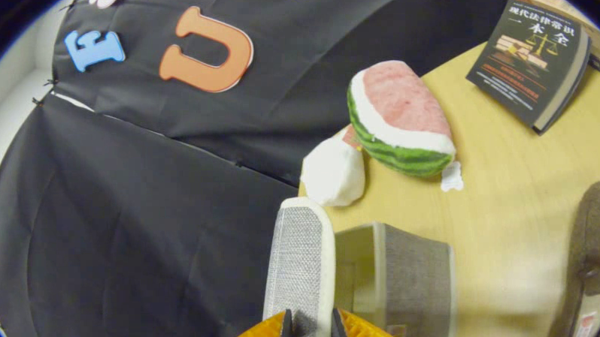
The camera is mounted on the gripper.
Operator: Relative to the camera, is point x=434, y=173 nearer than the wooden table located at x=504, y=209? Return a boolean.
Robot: false
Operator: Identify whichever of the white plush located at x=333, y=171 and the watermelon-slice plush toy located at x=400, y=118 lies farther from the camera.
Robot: white plush
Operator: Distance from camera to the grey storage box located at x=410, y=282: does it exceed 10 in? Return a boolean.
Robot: false
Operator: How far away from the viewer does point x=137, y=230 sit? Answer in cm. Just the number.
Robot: 77.0
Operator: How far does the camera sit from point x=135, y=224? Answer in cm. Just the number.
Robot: 77.1
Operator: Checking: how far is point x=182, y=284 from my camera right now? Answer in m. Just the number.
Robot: 0.777
